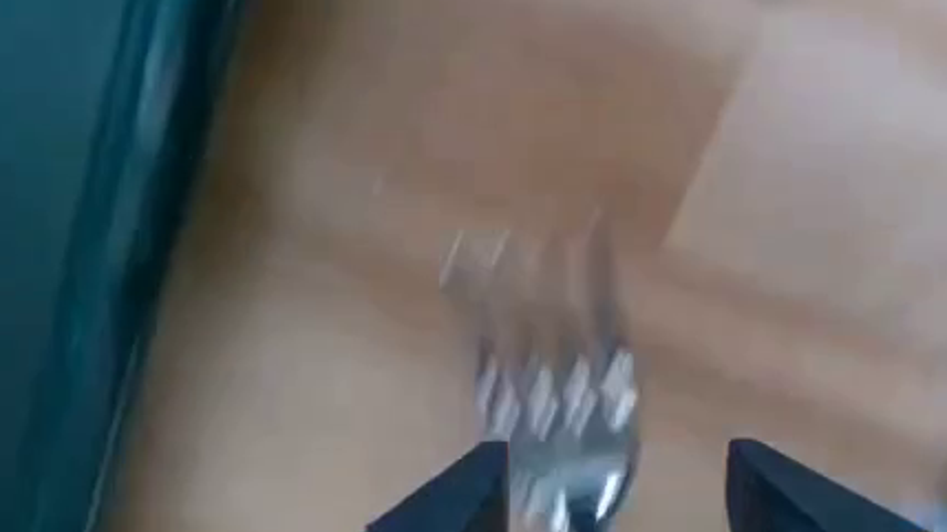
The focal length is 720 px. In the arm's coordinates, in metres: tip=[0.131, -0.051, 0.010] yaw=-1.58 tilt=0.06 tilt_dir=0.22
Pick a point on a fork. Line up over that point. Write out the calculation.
Fork: pixel (557, 398)
Where the gripper would land: (619, 420)
Error right in the picture ≈ -0.011 m
Error up in the picture ≈ 0.004 m
Picture right, in the arm's axes = (cos(yaw), sin(yaw)) = (cos(-1.58), sin(-1.58)) = (-0.009, -1.000)
Picture up, in the arm's axes = (-sin(yaw), cos(yaw)) = (1.000, -0.009)
Move = error right × picture right + error up × picture up = -0.011 × (-0.009, -1.000) + 0.004 × (1.000, -0.009) = (0.004, 0.011) m
Goal = tip + move = (0.131, -0.051) + (0.004, 0.011) = (0.135, -0.040) m
Length of the move = √(0.004² + 0.011²) = 0.012 m
Lined up before moving (within 0.02 m)? 0.012 < 0.02, so yes
